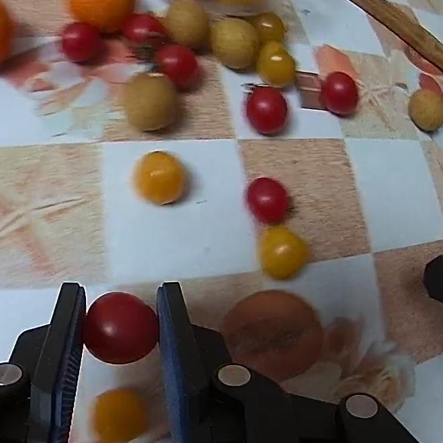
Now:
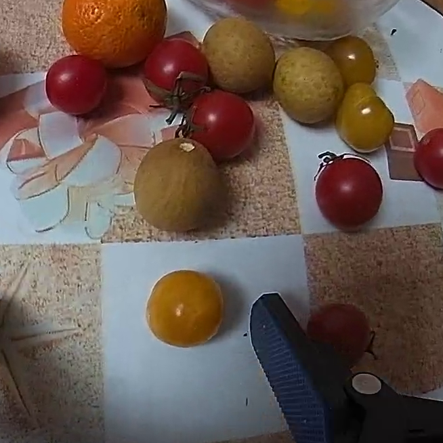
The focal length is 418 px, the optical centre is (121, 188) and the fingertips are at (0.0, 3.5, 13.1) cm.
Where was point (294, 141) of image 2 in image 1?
[227, 81]
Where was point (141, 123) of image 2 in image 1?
[121, 69]
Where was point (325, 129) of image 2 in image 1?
[249, 73]
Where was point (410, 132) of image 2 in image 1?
[315, 78]
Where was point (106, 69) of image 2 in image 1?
[99, 33]
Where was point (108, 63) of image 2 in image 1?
[100, 28]
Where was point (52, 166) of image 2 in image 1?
[62, 95]
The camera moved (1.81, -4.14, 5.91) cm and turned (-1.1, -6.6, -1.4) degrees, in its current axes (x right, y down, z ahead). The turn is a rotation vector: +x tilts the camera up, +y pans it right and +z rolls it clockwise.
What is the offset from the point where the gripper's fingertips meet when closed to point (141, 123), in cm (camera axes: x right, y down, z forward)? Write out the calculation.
Match in image 1: (121, 69)
Lens distortion: too large to triangulate
Depth ~ 14.2 cm
Right of the camera = (x - centre x) * depth / focal length = (141 - 121) * 14.2 / 418 = 0.7 cm
Down from the camera = (y - centre y) * depth / focal length = (123 - 188) * 14.2 / 418 = -2.2 cm
From the fingertips = (right, down, depth) - fingertips = (0.7, -2.2, 14.2) - (0.0, 3.5, 13.1) = (0.7, -5.7, 1.1) cm
Is that point where the fingertips would close? no
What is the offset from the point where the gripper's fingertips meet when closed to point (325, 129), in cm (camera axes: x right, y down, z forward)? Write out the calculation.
Match in image 1: (249, 73)
Lens distortion: noticeable, but triangulation still works here
With the camera's turn undone = (249, 73) rotated by (1.1, 6.6, 1.4) degrees = (308, 63)
Parallax in y = 63 - 129 = -66 px
Pixels from centre = 63 - 188 = -125 px
Depth = (focal length * move down - pixels from centre * move ahead) / parallax = (418 * (-4.14) - (-125) * 5.91) / (-66) = (-1730.52 - (-738.75)) / (-66) = -991.77 / (-66) = 15.0 cm
Right of the camera ~ 8.0 cm
Down from the camera ~ -2.3 cm
From the fingertips = (right, down, depth) - fingertips = (8.0, -2.3, 15.0) - (0.0, 3.5, 13.1) = (8.0, -5.8, 1.9) cm
Is that point where the fingertips would close? no
